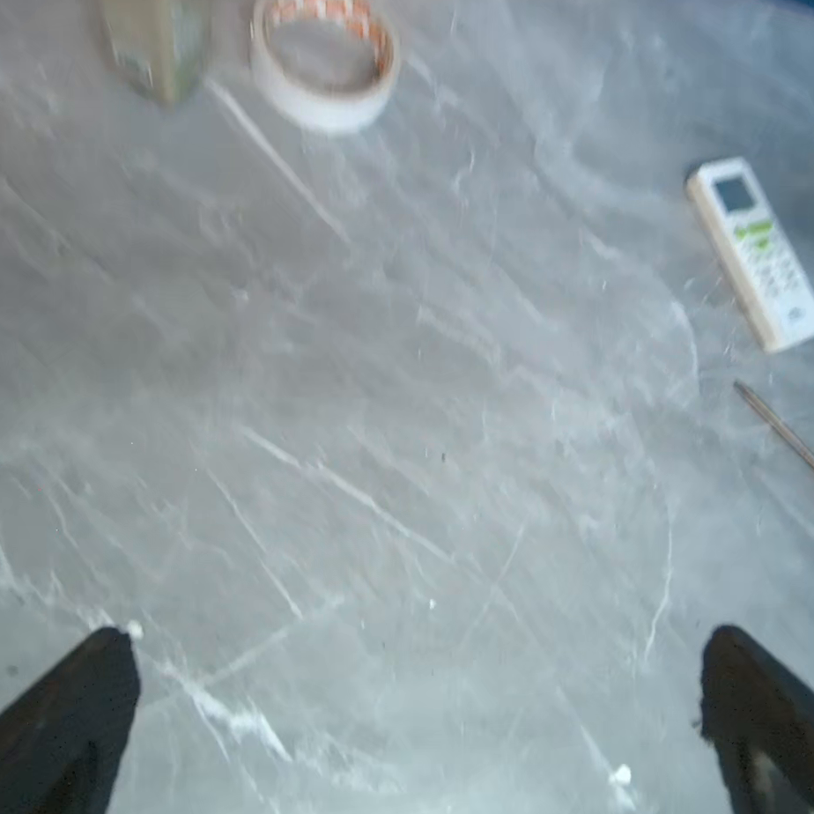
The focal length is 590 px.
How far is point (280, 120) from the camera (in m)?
0.36
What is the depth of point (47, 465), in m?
0.26
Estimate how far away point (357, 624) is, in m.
0.28
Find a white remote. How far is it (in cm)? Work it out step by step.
Pixel: (767, 277)
Endpoints: (712, 161), (799, 343)
Span in the image = √((799 − 712)² + (343 − 161)²) = 202 px
Actual span ≈ 14.3 cm
Depth = focal length × actual span / span in the image = 590 × 14.3 / 202 = 41.8 cm
